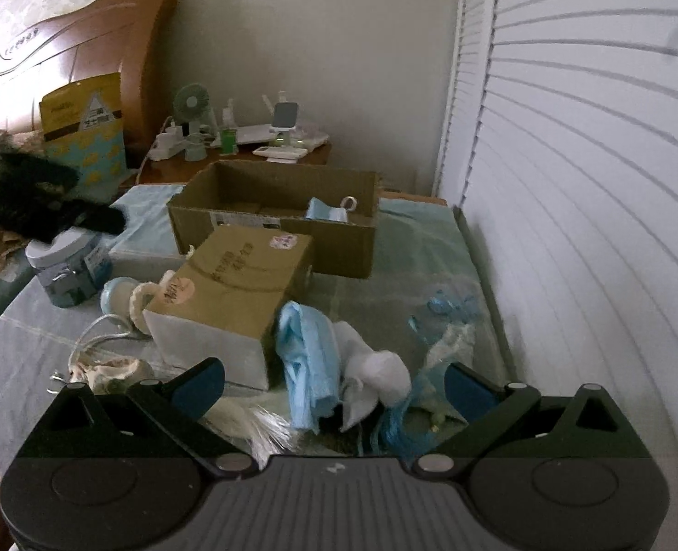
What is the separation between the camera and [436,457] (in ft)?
0.184

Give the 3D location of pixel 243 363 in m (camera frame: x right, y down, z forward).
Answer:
(-0.064, 0.059, 0.221)

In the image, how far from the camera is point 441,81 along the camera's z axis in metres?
0.842

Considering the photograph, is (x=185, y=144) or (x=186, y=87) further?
(x=185, y=144)

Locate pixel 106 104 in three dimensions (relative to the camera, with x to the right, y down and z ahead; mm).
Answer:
(-638, -479, 696)

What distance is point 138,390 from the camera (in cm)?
7.8

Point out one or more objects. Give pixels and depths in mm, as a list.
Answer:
- open carton [276,222]: 321 mm
- white cotton wad [384,373]: 205 mm
- crumpled blue cloth [307,360]: 207 mm
- closed cardboard box [230,286]: 240 mm
- bed [394,263]: 370 mm

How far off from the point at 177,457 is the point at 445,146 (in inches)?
38.54

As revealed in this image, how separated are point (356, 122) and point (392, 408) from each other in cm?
92.7

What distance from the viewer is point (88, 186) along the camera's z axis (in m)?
0.748

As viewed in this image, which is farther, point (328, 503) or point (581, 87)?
point (581, 87)

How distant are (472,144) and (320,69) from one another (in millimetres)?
619

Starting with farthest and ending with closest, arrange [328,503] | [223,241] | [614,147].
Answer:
[223,241], [614,147], [328,503]

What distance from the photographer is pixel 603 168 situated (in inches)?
6.45

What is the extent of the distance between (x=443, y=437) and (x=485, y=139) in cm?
39.2

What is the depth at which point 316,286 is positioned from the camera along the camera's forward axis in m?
0.336

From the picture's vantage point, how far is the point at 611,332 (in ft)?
0.486

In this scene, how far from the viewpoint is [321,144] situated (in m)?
0.928
